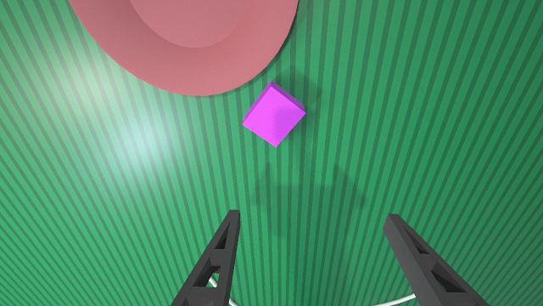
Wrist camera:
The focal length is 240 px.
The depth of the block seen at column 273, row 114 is 20.1 cm.
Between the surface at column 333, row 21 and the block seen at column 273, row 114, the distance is 8.5 cm.
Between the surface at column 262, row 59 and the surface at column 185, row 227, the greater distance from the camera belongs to the surface at column 185, row 227.
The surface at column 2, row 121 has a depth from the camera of 22.9 cm.
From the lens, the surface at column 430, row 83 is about 20.8 cm away.
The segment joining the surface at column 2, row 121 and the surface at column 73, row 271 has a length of 23.6 cm.
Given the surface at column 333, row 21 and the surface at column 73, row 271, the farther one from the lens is the surface at column 73, row 271.
